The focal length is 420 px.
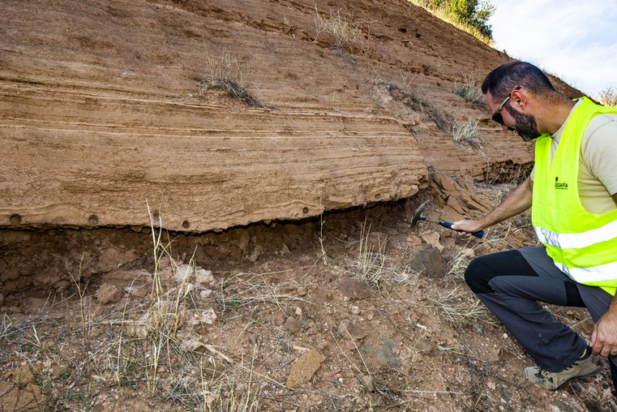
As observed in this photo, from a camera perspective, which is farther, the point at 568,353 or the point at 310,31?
the point at 310,31

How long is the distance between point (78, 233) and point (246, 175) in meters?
1.11

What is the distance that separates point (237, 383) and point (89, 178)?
1.46 m

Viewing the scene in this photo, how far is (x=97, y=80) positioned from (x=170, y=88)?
19.1 inches

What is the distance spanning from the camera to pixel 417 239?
3660 mm

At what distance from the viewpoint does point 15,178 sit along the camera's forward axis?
231cm

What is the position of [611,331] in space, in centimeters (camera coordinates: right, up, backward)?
(135, -56, -179)

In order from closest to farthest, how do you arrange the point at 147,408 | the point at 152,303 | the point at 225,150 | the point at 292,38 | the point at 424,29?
the point at 147,408 → the point at 152,303 → the point at 225,150 → the point at 292,38 → the point at 424,29

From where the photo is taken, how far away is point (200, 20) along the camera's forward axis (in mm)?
4002

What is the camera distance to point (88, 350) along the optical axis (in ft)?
6.67

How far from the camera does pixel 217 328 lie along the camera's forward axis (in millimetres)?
2288

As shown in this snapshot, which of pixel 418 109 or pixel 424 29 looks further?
pixel 424 29

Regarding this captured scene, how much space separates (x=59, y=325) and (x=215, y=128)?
1616mm

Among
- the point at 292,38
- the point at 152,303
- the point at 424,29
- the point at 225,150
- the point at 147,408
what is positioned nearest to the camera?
the point at 147,408

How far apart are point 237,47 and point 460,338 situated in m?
3.17

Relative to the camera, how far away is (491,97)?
7.94 feet

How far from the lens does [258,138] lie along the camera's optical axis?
10.6ft

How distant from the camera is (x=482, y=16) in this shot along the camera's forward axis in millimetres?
15760

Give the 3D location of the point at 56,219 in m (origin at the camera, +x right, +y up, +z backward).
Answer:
(-1.42, -0.08, -2.38)

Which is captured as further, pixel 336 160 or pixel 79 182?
pixel 336 160

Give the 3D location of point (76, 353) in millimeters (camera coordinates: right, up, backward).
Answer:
(-1117, -711, -2014)

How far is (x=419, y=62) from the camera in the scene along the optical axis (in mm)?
6722

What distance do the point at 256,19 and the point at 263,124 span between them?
186 cm
